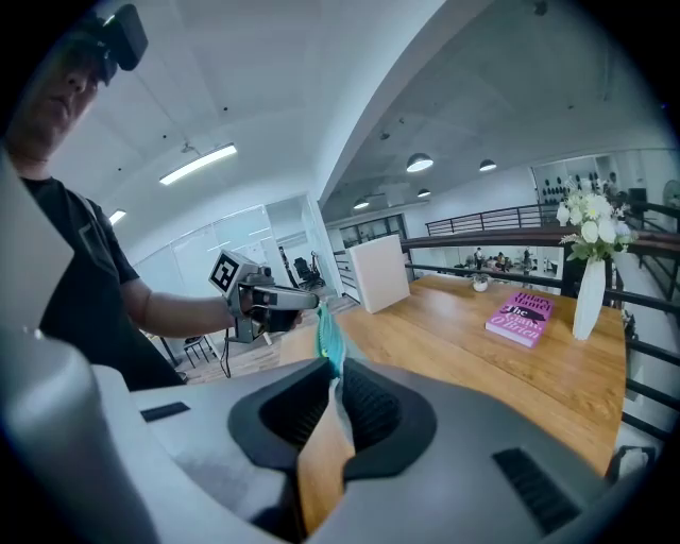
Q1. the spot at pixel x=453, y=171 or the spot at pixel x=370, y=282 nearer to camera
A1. The spot at pixel x=370, y=282.

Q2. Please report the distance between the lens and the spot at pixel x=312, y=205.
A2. About 2.98 m.

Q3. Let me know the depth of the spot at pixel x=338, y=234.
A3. About 5.52 m.

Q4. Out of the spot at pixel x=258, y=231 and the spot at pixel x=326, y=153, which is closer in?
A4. The spot at pixel x=326, y=153.

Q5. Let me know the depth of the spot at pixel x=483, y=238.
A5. About 0.65 m.

